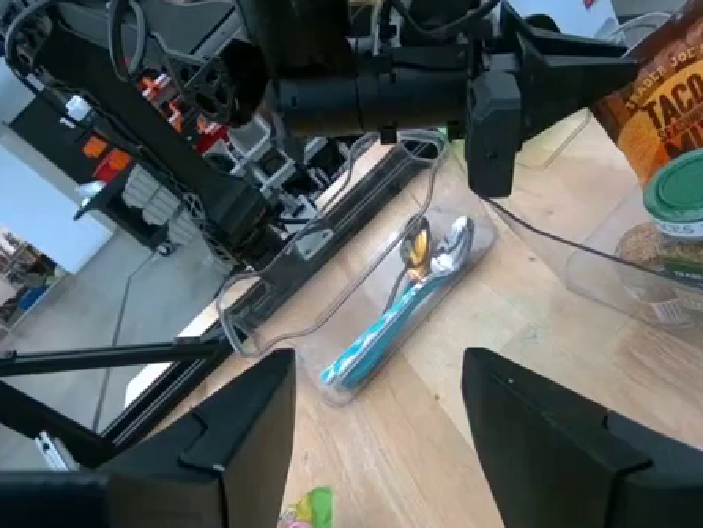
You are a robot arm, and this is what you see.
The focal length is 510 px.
distance left right from fingers to the brown taco seasoning packet?
Answer: For the brown taco seasoning packet: 19.3 centimetres right.
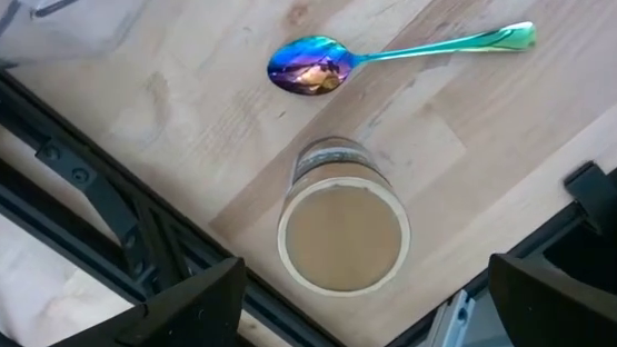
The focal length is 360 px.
distance left right from fingers to the iridescent spoon located at (395, 53)?
Answer: For the iridescent spoon located at (395, 53): 3.0 centimetres right.
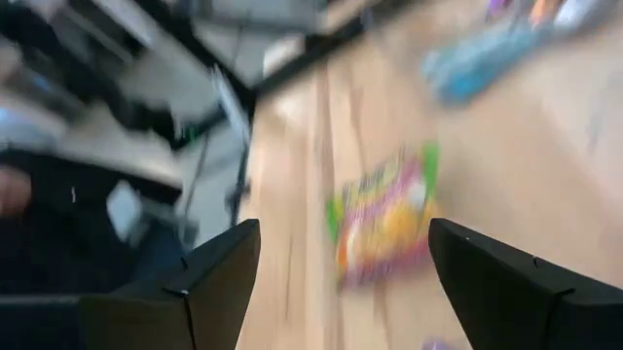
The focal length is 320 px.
distance left right from fingers to the packet?
Answer: For the packet: 5.2 centimetres right.
